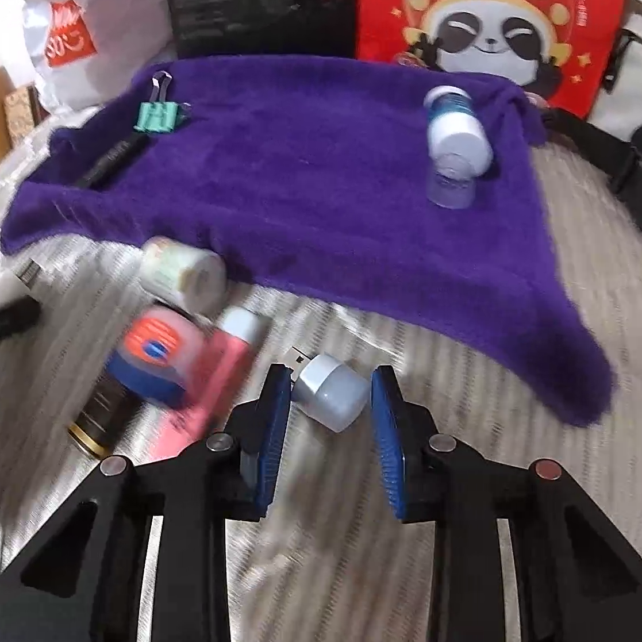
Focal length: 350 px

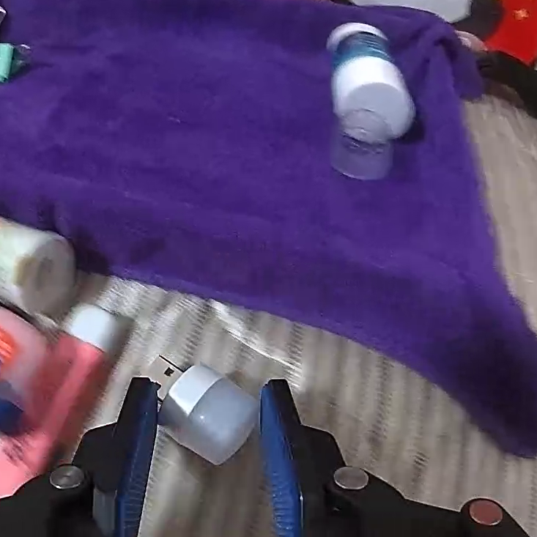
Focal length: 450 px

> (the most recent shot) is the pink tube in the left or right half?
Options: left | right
left
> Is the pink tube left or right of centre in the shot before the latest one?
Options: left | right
left
